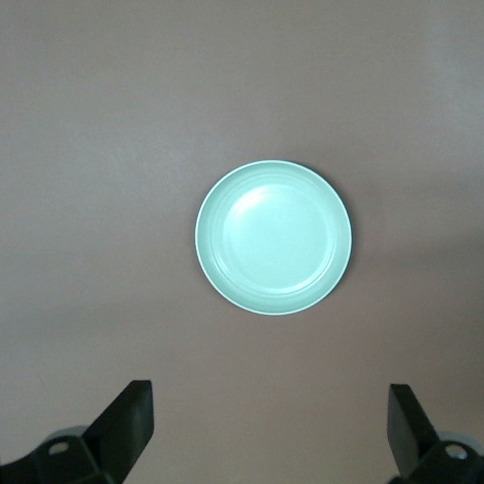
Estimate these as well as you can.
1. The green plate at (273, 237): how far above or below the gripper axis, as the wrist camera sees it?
48 mm up
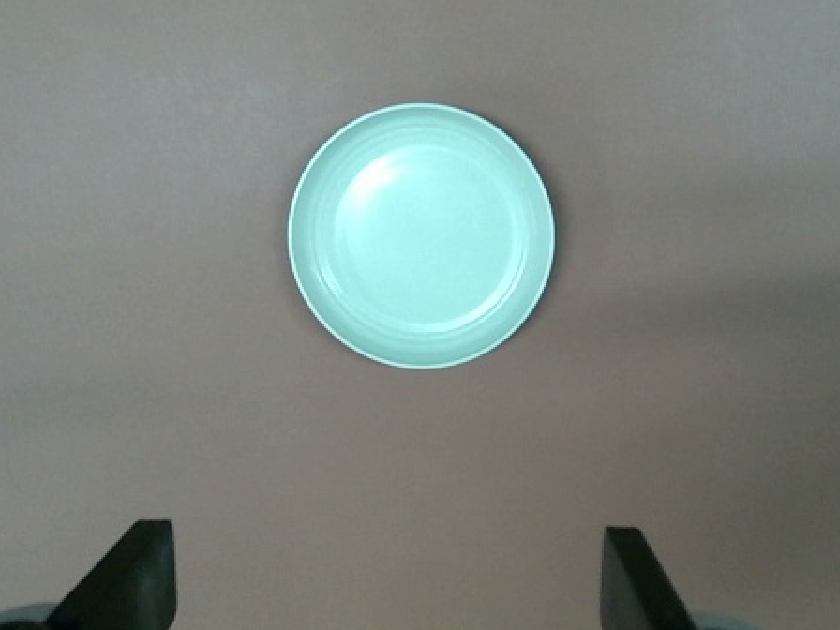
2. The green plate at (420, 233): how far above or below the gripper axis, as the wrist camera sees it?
68 mm up
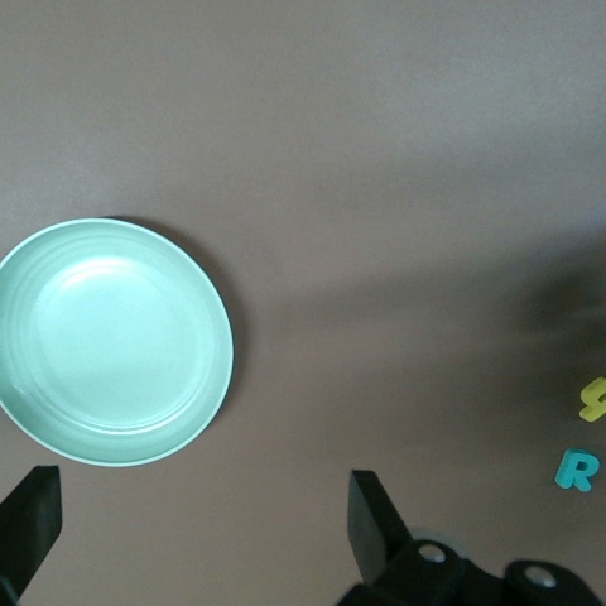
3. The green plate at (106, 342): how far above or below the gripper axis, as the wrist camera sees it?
14 mm up
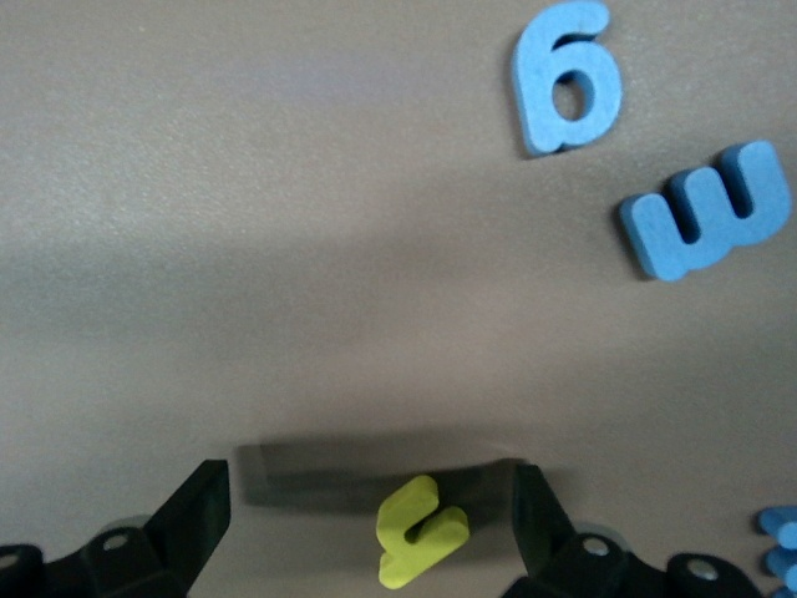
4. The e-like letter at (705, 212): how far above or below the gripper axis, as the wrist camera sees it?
89 mm up
